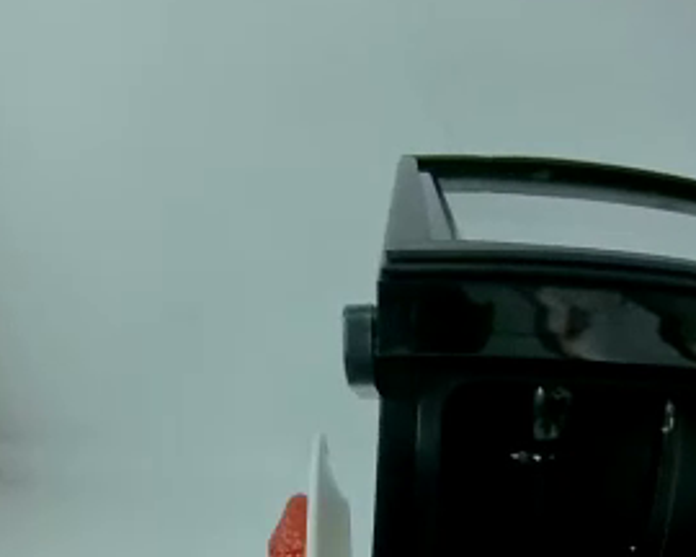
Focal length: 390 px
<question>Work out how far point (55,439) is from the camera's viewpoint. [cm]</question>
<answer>100.4</answer>
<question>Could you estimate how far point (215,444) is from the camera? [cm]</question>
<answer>93.6</answer>
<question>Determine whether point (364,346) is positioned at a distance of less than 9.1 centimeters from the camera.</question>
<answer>No.</answer>
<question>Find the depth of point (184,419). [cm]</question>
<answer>93.3</answer>
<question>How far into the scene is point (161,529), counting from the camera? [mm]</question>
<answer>833</answer>
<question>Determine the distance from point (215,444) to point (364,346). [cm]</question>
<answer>94.8</answer>
